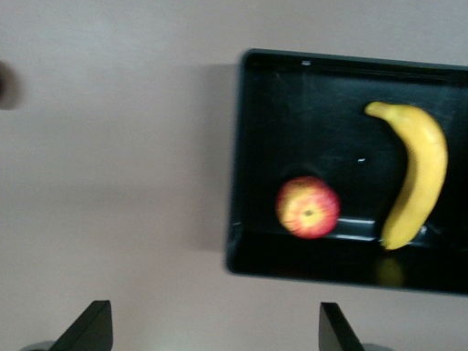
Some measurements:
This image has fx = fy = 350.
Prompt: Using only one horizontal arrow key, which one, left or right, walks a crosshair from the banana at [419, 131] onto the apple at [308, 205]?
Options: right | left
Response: left

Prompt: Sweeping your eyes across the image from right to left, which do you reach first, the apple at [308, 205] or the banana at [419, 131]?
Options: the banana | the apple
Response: the banana

